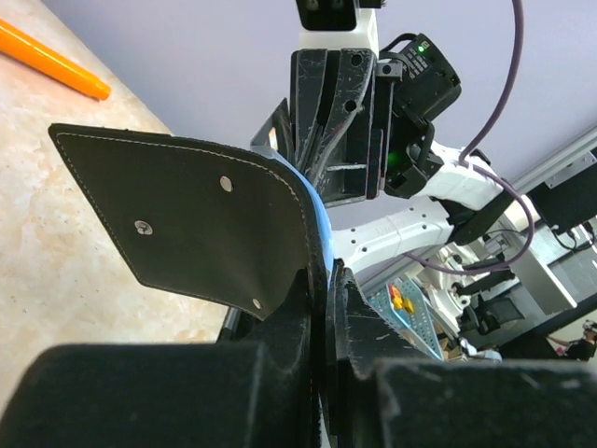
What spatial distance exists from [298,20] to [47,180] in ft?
1.61

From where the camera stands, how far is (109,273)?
1.486 feet

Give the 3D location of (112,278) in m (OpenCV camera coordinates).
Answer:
(-0.202, 0.059, 0.452)

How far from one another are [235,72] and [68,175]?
38.8 centimetres

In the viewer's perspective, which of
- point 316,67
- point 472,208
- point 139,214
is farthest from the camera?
point 472,208

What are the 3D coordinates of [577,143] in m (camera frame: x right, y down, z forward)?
(0.558, -0.161, 0.760)

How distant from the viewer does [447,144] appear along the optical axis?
78.7cm

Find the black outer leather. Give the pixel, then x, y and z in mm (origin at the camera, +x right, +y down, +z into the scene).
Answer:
(187, 215), at (-47, -4, 174)

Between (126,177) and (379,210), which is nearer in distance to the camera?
(126,177)

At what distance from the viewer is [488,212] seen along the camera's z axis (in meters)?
0.56

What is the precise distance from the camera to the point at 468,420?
0.04 m

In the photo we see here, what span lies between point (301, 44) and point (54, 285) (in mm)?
316

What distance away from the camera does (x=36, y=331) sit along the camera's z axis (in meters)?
0.36

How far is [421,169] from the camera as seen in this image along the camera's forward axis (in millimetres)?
394

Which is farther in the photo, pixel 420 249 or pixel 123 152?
pixel 420 249

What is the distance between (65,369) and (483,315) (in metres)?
4.56

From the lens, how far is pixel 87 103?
0.61m

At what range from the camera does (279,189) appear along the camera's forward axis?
135 mm
